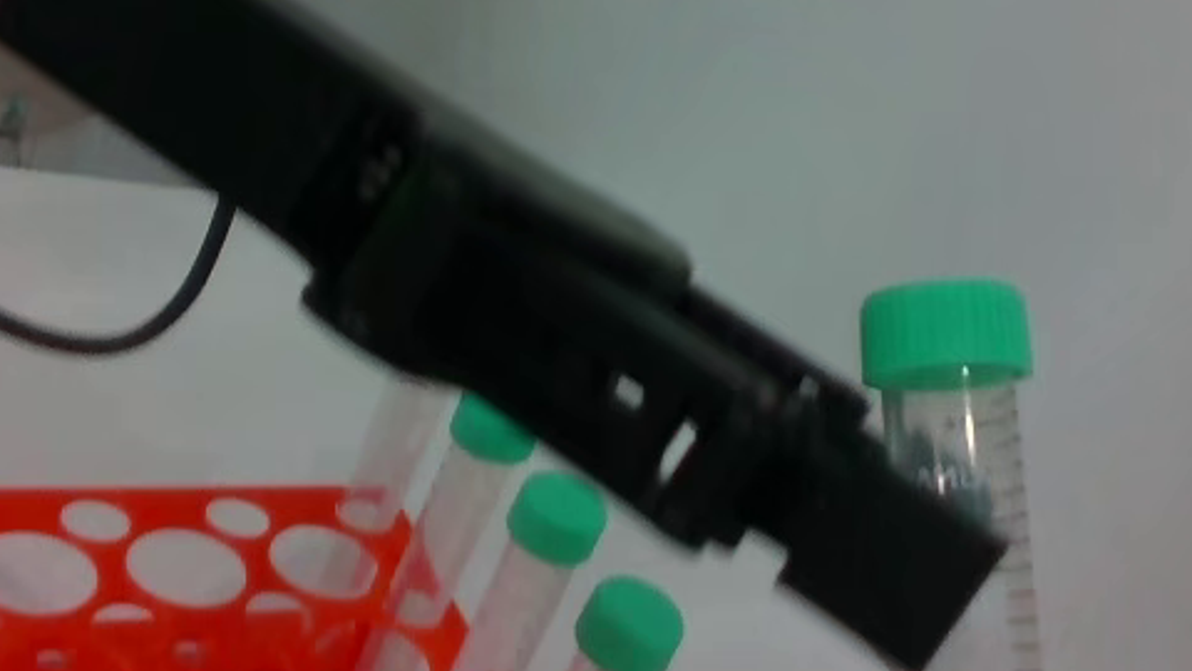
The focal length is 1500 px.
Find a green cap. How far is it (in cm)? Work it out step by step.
Position in the image: (629, 627)
Endpoints: (584, 607), (673, 652)
Span in the image = sqrt((673 - 584)**2 + (652 - 607)**2) = 100 px
Real span ~ 2.0 cm
Distance from the camera = focal length * real span / span in the image = 1500 * 2.0 / 100 = 30.0 cm
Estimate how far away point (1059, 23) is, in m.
0.523
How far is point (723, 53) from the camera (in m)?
0.662
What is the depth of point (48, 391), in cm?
52.0
